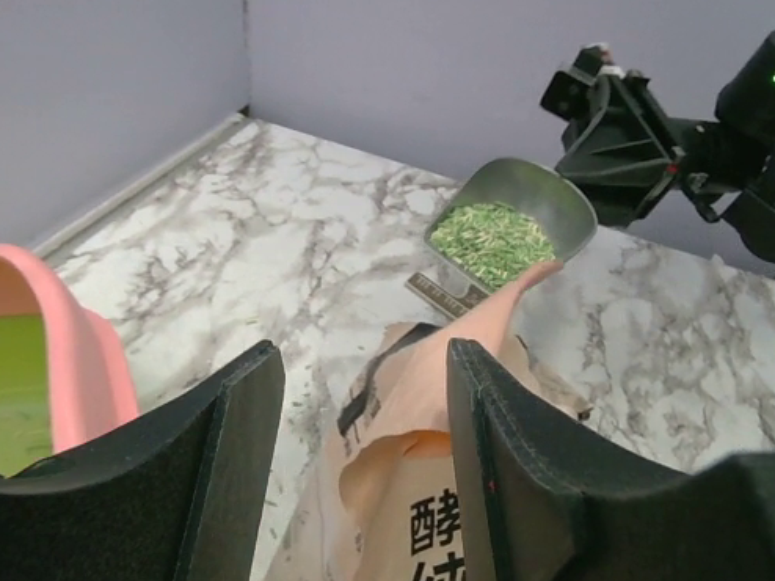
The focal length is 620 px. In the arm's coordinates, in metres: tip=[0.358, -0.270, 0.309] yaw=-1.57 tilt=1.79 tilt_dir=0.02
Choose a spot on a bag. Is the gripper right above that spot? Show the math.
Bag: pixel (367, 562)
Where the gripper would land: (342, 561)
Gap right in the picture ≈ 0.008 m
Gap up in the picture ≈ 0.000 m
Picture right, in the arm's axes = (cos(yaw), sin(yaw)) = (cos(-1.57), sin(-1.57)) = (0.001, -1.000)
Picture up, in the arm's axes = (-sin(yaw), cos(yaw)) = (1.000, 0.001)
Move = gap right × picture right + gap up × picture up = 0.008 × (0.001, -1.000) + 0.000 × (1.000, 0.001) = (0.000, -0.008) m
Target = tip + move = (0.358, -0.270) + (0.000, -0.008) = (0.358, -0.278) m
Distance to move = √(0.000² + (-0.008)²) = 0.008 m
Lined up (within 0.02 m)? 0.008 < 0.02, so yes
